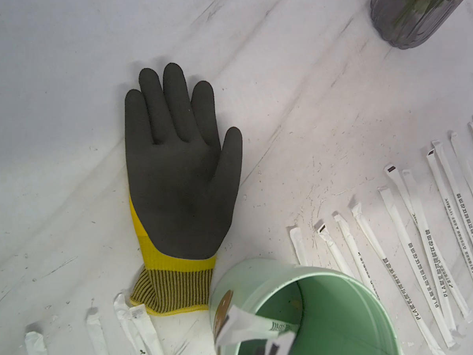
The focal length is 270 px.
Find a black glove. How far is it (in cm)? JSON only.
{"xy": [184, 173], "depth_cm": 27.4}
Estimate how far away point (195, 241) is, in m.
0.270
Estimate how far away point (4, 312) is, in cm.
23.6
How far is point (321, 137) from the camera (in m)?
0.345
